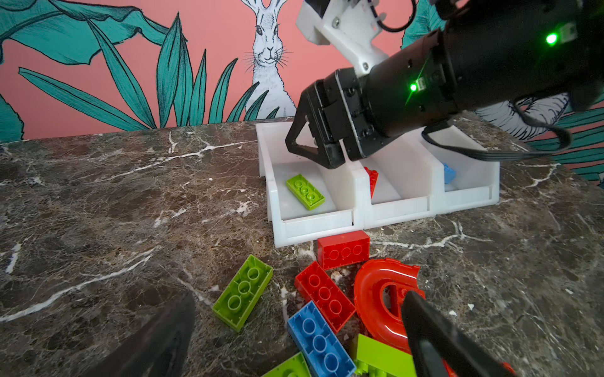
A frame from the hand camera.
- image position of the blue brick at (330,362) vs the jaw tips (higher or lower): lower
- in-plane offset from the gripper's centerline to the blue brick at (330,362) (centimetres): right: 3 / down: 14
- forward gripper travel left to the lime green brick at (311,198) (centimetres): 23
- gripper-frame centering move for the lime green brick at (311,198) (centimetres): right: 3 / down: 8
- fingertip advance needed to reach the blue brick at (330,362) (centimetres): 4
